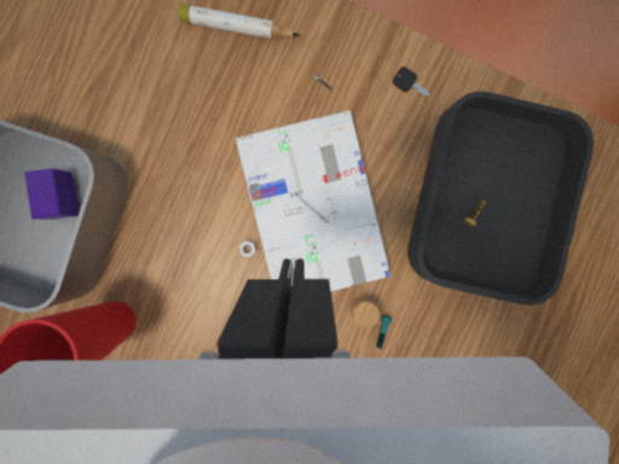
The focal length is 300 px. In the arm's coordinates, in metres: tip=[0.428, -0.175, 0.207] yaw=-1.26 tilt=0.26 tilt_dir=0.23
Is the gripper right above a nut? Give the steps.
Nut: at (243, 245)
Spot straight below the gripper: (299, 249)
Error right in the image: about -0.064 m
Error up in the image: about 0.004 m
Image right, in the arm's axes = (cos(yaw), sin(yaw)) = (cos(-1.26), sin(-1.26)) = (0.306, -0.952)
Image up, in the arm's axes = (-sin(yaw), cos(yaw)) = (0.952, 0.306)
Move = error right * image right + error up * image up = -0.064 * (0.306, -0.952) + 0.004 * (0.952, 0.306) = (-0.016, 0.062) m
New position = tip + move = (0.428, -0.175) + (-0.016, 0.062) = (0.412, -0.113) m
Distance to move = sqrt((-0.016)^2 + 0.062^2) = 0.064 m
Lined up (within 0.02 m)? 0.064 >= 0.02, so no
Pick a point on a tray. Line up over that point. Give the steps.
Tray: at (518, 193)
Spot straight below the gripper: (299, 249)
Error right in the image: about 0.252 m
Error up in the image: about 0.060 m
Image right, in the arm's axes = (cos(yaw), sin(yaw)) = (cos(-1.26), sin(-1.26)) = (0.306, -0.952)
Image up, in the arm's axes = (-sin(yaw), cos(yaw)) = (0.952, 0.306)
Move = error right * image right + error up * image up = 0.252 * (0.306, -0.952) + 0.060 * (0.952, 0.306) = (0.134, -0.222) m
New position = tip + move = (0.428, -0.175) + (0.134, -0.222) = (0.562, -0.397) m
Distance to move = sqrt(0.134^2 + (-0.222)^2) = 0.259 m
Lined up already (within 0.02 m)? 0.259 >= 0.02, so no
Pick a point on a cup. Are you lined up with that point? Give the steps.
Cup: at (77, 326)
Spot straight below the gripper: (299, 249)
Error right in the image: about -0.191 m
Error up in the image: about -0.059 m
Image right, in the arm's axes = (cos(yaw), sin(yaw)) = (cos(-1.26), sin(-1.26)) = (0.306, -0.952)
Image up, in the arm's axes = (-sin(yaw), cos(yaw)) = (0.952, 0.306)
Move = error right * image right + error up * image up = -0.191 * (0.306, -0.952) + (-0.059) * (0.952, 0.306) = (-0.115, 0.164) m
New position = tip + move = (0.428, -0.175) + (-0.115, 0.164) = (0.313, -0.011) m
Distance to move = sqrt((-0.115)^2 + 0.164^2) = 0.200 m
Lined up (within 0.02 m)? 0.200 >= 0.02, so no
